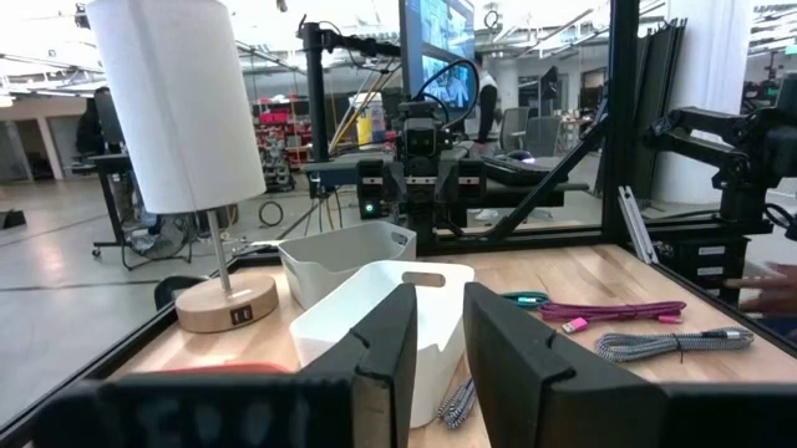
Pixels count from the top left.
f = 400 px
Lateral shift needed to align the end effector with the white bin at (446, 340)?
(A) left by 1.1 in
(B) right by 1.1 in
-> B
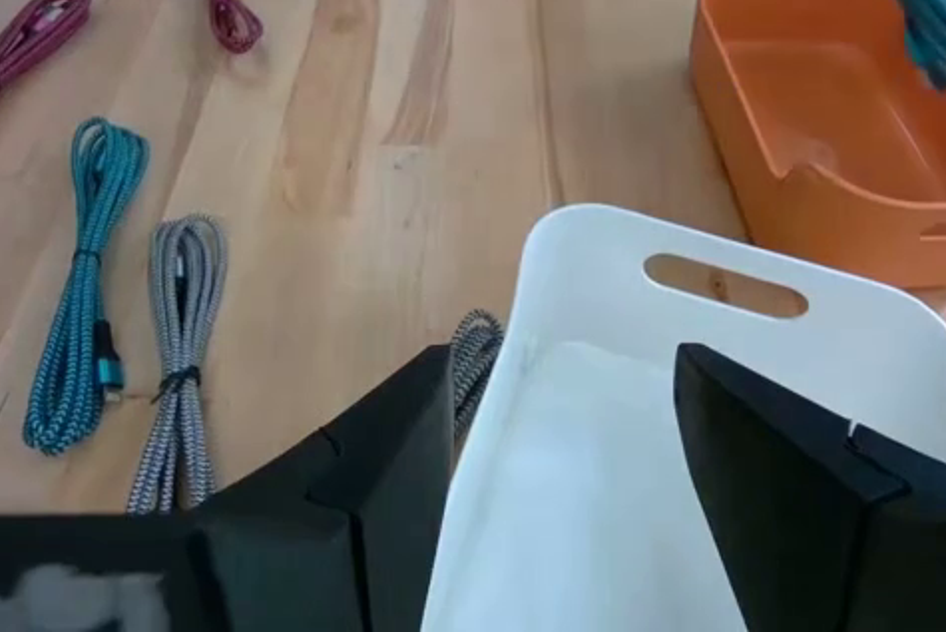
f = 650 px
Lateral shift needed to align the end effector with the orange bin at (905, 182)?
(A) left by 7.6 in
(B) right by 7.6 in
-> B
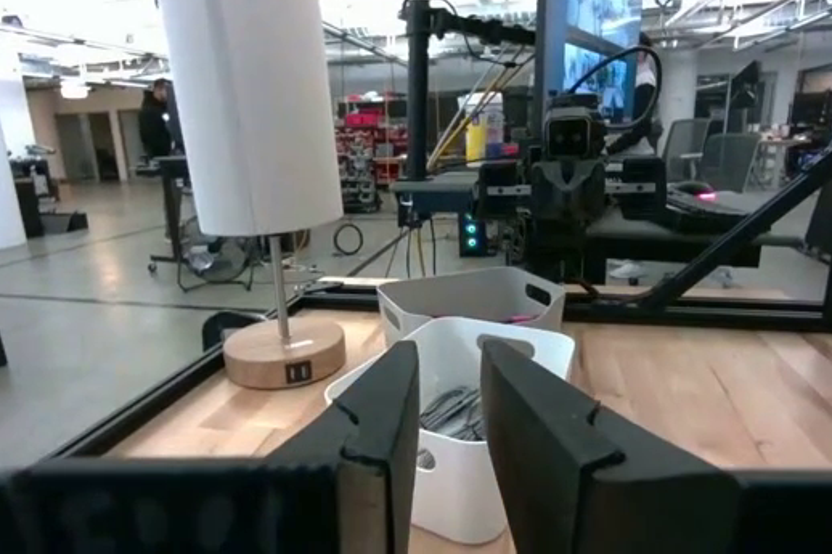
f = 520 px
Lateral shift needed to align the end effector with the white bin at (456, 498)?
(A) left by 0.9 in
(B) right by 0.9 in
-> B
